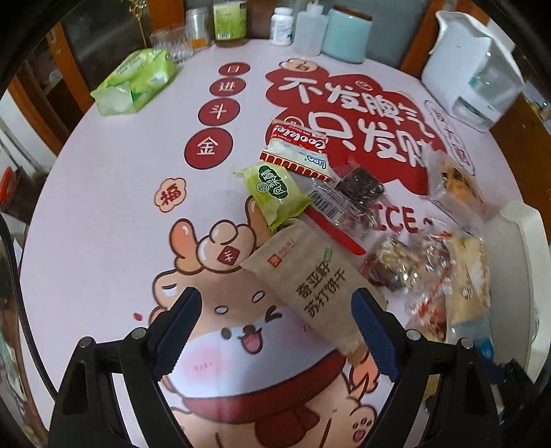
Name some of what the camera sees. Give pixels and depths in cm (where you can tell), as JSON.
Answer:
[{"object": "white box", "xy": [471, 58]}, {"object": "green tissue pack", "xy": [134, 81], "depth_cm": 20.7}, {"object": "brown paper cracker pack", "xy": [313, 282], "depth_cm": 15.6}, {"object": "green packet", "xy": [275, 191], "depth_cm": 17.8}, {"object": "red-white cookie packet", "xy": [296, 148], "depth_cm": 18.2}, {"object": "teal canister", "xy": [347, 34]}]

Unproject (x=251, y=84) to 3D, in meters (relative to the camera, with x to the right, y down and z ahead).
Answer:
(-0.033, -0.223, 0.259)

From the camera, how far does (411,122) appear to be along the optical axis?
270mm

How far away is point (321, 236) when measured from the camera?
18.3cm

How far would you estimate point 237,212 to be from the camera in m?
0.185

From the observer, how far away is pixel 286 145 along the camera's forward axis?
17.9cm

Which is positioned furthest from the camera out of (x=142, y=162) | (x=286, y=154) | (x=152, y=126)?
(x=152, y=126)

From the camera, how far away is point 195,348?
0.143 meters

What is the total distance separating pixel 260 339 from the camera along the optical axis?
0.494 ft

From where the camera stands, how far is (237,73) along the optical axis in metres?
0.271

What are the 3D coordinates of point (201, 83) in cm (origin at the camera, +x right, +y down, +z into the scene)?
(-11.3, -23.3, 25.6)

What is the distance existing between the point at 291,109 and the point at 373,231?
18.3cm

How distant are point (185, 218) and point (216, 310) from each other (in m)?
0.086

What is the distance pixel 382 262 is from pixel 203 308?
0.150 metres

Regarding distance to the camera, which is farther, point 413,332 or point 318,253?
point 318,253

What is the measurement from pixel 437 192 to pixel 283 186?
0.172m

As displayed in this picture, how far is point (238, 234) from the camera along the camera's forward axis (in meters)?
0.178

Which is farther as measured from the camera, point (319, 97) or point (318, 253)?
point (319, 97)
